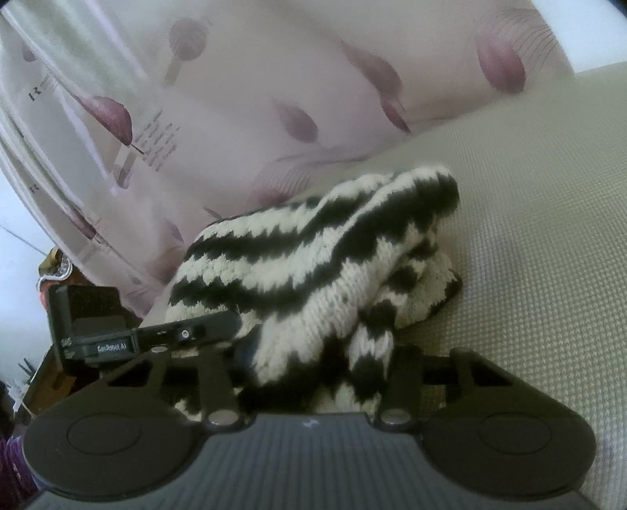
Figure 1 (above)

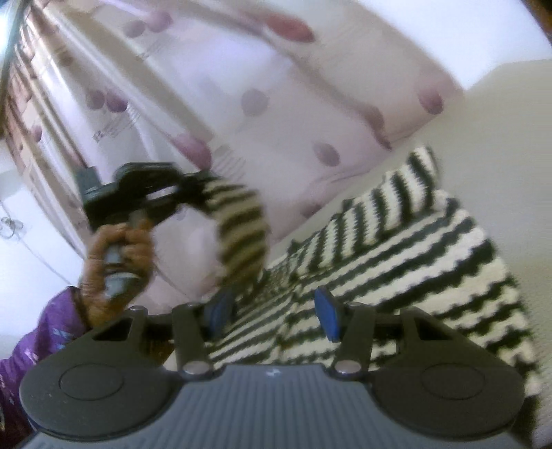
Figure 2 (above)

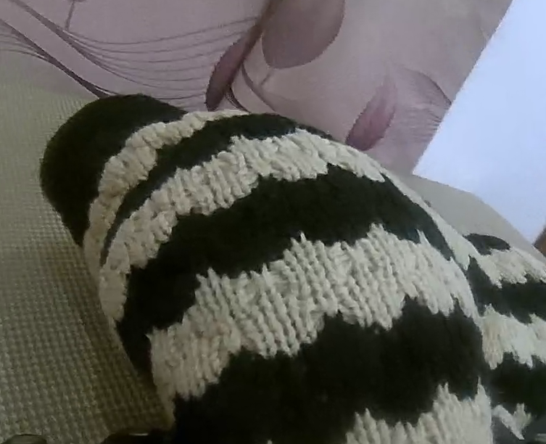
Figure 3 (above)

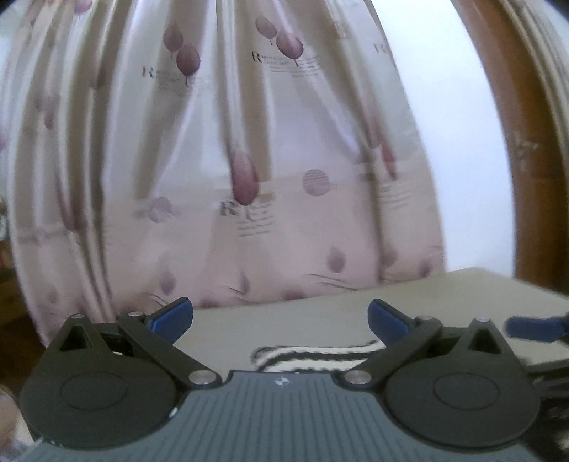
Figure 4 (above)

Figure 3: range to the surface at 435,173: 0.631 m
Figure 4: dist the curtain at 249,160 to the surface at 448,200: 0.664 m
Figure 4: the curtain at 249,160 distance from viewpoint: 0.651 m
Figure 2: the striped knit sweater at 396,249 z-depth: 0.230 m
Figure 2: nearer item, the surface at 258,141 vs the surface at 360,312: the surface at 360,312
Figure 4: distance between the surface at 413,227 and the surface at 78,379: 0.833 m
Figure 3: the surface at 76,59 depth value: 0.331 m
